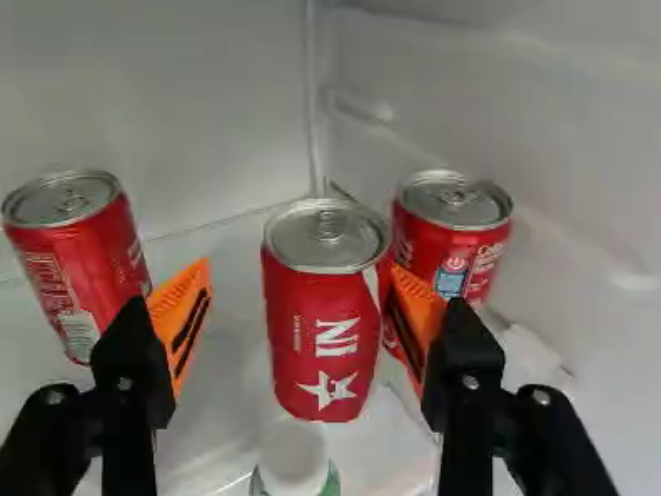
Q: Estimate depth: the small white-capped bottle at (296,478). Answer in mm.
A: The distance from the camera to the small white-capped bottle at (296,478) is 227 mm.
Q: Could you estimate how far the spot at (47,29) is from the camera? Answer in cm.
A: The estimated depth of the spot at (47,29) from the camera is 24 cm.
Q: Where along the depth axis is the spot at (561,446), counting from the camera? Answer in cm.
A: The z-distance from the camera to the spot at (561,446) is 11 cm.
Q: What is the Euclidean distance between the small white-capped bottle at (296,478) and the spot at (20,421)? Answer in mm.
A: distance from the small white-capped bottle at (296,478) to the spot at (20,421) is roughly 155 mm
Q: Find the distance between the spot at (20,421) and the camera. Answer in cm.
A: The spot at (20,421) lies at roughly 11 cm from the camera.
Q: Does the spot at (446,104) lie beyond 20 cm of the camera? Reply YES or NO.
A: YES
